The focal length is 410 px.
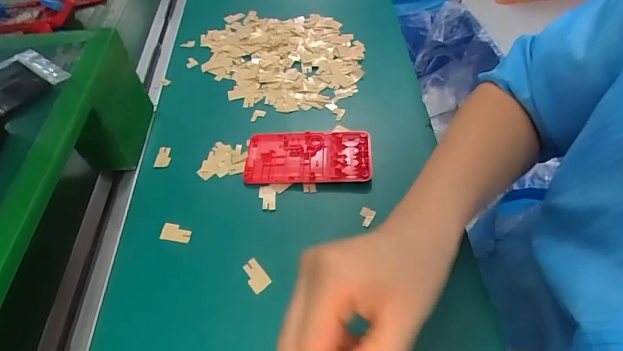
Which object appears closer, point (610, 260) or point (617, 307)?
point (617, 307)

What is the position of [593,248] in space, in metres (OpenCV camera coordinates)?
(0.169, 0.043, 0.248)

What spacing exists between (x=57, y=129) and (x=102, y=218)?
0.347ft

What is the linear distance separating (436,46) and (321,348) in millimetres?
750

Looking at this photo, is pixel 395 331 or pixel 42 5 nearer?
pixel 395 331

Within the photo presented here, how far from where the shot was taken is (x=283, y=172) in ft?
1.27

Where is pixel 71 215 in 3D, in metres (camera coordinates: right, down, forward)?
(-0.253, 0.042, 0.427)

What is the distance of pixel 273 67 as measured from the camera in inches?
19.25

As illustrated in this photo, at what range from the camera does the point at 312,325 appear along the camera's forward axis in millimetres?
194

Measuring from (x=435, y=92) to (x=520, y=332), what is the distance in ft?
1.75

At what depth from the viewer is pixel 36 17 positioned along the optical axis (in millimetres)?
572

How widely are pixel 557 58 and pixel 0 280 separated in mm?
382

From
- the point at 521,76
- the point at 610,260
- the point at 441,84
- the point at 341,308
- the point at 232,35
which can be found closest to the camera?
the point at 341,308

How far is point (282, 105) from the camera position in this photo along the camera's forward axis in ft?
1.49

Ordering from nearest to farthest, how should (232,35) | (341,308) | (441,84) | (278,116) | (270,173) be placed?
(341,308)
(270,173)
(278,116)
(232,35)
(441,84)

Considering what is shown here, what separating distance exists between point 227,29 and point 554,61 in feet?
1.36

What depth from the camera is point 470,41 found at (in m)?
0.74

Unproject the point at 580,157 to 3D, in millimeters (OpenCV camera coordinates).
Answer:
(170, -12, 260)

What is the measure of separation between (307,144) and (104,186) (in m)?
0.20

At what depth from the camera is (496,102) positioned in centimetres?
33.1

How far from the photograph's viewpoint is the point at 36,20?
0.57 meters

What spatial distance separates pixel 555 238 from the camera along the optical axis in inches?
11.02

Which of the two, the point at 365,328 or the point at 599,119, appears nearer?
the point at 365,328
